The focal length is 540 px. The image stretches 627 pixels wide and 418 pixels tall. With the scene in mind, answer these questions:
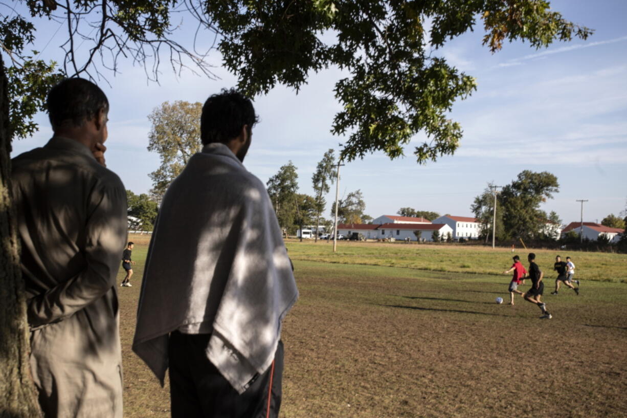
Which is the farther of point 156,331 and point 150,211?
point 150,211

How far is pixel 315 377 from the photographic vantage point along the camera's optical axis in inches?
289

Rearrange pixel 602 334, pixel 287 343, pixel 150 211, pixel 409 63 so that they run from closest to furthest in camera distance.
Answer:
pixel 409 63 → pixel 287 343 → pixel 602 334 → pixel 150 211

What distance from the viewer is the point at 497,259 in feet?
151

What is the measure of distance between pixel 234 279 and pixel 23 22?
6332 mm

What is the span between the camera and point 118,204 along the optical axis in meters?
2.01

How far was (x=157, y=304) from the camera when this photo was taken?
2.04 metres

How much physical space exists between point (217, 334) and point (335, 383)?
18.2 feet

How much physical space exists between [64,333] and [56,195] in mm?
498

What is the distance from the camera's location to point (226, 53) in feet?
19.7

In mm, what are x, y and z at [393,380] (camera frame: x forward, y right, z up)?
(7312, 1079, -2324)

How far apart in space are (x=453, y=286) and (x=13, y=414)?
75.7 feet

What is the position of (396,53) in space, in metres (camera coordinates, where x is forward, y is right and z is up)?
(6.33, 0.97, 1.83)

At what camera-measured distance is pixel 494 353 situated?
9.46 meters

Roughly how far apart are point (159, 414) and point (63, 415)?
12.8 feet

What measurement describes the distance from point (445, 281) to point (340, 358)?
1828cm

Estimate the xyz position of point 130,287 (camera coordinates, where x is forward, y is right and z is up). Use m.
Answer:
(19.58, -6.64, -2.84)

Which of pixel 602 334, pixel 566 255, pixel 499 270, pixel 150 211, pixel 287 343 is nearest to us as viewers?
pixel 287 343

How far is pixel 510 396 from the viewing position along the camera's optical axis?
22.0 ft

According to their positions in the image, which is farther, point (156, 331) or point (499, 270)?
point (499, 270)

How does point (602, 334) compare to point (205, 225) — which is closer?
point (205, 225)

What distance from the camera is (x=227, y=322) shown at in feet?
6.05

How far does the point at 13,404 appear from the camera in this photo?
1738 mm
